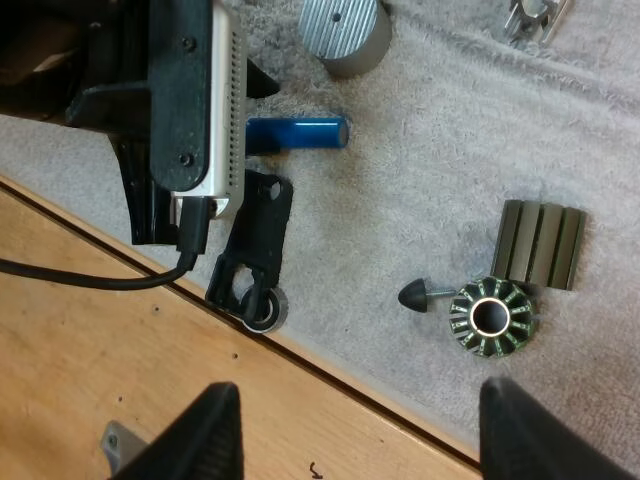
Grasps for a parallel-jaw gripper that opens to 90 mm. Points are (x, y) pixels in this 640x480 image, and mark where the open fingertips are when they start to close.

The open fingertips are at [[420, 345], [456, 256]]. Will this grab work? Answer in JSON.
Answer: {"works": false, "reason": "slips"}

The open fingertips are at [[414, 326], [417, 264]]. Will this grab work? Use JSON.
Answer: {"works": true}

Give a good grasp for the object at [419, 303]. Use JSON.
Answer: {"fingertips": [[414, 262], [417, 329]]}

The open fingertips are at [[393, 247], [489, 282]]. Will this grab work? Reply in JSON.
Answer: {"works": false, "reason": "finger_hits_object"}

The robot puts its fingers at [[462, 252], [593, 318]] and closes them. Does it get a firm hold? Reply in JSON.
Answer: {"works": true}

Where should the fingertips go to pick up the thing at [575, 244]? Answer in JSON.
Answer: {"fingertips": [[468, 255], [588, 308]]}

